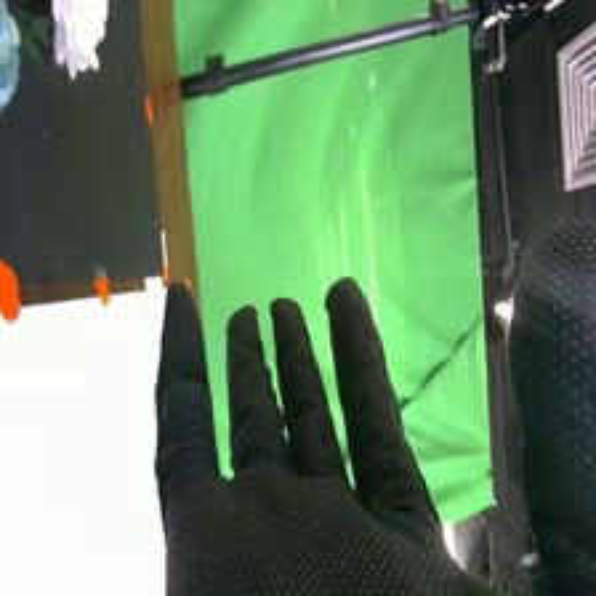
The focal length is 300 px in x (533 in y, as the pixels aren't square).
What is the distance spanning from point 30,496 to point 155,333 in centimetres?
15.9

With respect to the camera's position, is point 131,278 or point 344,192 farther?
point 344,192

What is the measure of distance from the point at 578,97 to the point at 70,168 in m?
2.76

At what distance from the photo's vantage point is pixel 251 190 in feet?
4.23

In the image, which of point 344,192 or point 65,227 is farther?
point 344,192

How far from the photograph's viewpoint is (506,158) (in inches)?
100.38

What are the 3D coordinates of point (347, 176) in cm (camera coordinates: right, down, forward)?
(20.5, -29.6, 133.0)

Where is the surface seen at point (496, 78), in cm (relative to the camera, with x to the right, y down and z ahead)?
(166.6, -104.4, 253.8)

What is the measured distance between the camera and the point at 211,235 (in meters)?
1.29

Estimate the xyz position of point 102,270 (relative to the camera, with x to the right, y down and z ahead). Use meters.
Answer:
(-0.160, -0.012, 0.241)

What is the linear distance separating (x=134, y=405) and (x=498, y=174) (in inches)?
119.63

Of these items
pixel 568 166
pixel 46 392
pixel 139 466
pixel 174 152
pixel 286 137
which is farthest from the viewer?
pixel 568 166

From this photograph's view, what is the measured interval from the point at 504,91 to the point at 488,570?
2428 mm

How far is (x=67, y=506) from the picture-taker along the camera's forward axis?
189 millimetres

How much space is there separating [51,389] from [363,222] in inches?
49.41

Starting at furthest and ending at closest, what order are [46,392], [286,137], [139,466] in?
[286,137] > [139,466] > [46,392]

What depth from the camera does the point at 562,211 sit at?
2.17 m

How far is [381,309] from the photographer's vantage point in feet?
4.37

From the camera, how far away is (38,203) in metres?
0.19

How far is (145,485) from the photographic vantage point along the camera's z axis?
10.91 inches

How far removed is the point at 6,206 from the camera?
0.543 feet

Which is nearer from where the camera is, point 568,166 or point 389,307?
point 389,307

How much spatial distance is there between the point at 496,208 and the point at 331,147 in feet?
6.90
